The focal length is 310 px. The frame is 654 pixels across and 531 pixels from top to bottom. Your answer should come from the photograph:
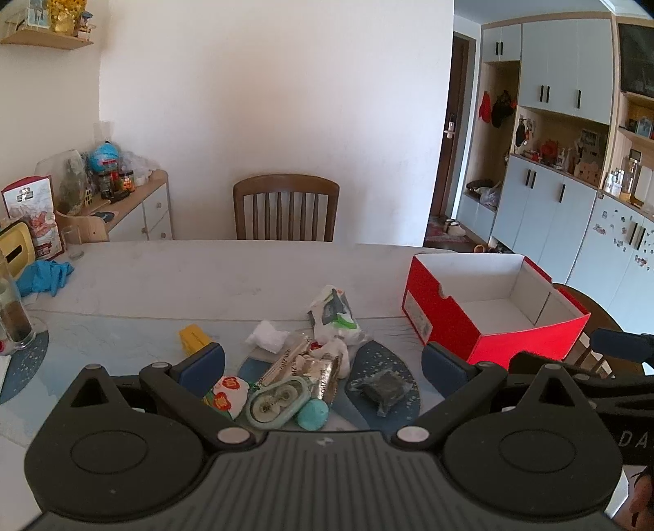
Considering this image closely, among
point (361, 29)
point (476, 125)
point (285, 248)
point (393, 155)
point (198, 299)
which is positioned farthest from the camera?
point (476, 125)

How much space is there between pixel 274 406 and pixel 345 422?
8.9 centimetres

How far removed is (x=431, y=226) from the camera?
3.058 metres

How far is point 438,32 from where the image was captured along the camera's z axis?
1.033 m

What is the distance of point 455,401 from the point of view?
0.238 feet

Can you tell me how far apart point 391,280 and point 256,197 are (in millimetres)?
844

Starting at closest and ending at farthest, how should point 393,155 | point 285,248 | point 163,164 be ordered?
point 285,248
point 163,164
point 393,155

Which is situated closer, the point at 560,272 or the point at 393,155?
the point at 393,155

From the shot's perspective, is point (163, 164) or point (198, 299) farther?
point (163, 164)

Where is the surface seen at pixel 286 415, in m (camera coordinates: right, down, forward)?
(-0.041, 0.159, 0.315)

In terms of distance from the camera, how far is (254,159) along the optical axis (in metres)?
1.263

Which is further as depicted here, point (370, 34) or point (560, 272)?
point (560, 272)

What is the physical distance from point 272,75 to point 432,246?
2.134 metres

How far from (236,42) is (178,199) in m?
0.764

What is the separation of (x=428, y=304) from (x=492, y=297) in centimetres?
24.1

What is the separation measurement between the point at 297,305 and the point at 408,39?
4.271 feet

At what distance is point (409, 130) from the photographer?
1289 millimetres

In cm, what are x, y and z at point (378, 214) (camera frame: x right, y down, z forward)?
(27.3, -29.2, 149.6)

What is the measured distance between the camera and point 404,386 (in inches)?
14.63

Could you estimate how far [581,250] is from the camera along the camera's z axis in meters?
1.552

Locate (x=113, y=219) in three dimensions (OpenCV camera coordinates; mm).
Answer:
(-643, -165, 766)

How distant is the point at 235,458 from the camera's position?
0.052m

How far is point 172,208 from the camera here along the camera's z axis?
1303 mm
